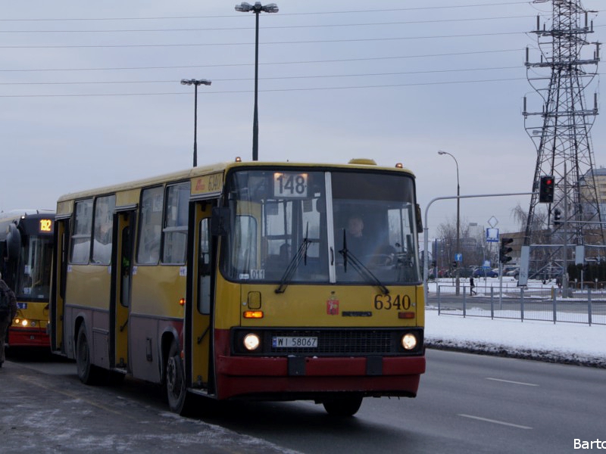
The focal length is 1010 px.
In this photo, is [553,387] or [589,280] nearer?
[553,387]

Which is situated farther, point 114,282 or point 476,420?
point 114,282

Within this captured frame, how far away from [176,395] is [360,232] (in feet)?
9.78

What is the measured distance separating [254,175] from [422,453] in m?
3.41

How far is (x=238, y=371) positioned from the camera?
1022 cm

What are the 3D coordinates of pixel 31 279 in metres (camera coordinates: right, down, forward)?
(-5.31, 1.03, 19.71)

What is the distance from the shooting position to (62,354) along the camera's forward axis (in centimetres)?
1683

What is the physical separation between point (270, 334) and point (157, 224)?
122 inches

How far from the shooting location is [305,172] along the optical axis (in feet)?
35.8

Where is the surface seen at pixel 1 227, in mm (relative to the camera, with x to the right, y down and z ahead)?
(-6285, 8, 21032)

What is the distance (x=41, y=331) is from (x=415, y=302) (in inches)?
424

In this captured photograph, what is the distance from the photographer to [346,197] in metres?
10.9

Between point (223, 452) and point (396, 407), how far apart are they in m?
4.89

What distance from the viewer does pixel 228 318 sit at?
407 inches

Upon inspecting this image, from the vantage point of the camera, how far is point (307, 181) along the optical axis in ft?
35.6

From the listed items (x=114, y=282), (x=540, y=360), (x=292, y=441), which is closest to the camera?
(x=292, y=441)

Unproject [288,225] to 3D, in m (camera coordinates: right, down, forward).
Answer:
(-0.15, -0.01, 10.64)

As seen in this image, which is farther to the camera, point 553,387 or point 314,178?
point 553,387

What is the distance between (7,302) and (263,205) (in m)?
7.77

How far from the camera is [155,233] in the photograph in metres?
12.8

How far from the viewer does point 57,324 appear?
17.3m

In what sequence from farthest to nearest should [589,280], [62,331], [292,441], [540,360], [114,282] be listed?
1. [589,280]
2. [540,360]
3. [62,331]
4. [114,282]
5. [292,441]

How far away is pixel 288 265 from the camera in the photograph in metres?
10.5
